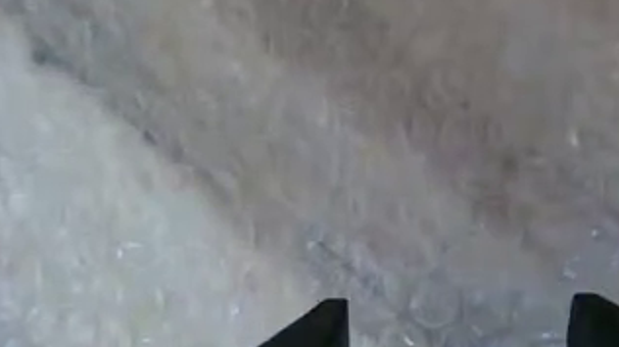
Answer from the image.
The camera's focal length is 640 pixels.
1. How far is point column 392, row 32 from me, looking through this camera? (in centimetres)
14.0 cm
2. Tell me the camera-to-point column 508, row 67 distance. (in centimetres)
12.9 cm
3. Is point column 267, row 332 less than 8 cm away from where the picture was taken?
Nope
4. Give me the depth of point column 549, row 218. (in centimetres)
11.8 cm
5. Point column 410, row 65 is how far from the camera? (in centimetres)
13.7 cm
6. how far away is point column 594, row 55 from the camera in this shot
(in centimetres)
12.3 cm
